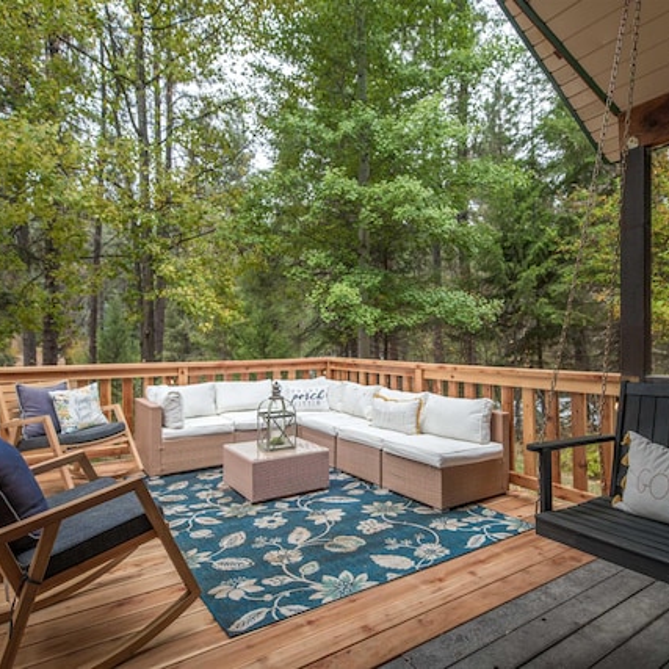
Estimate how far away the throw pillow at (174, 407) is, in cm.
405.5
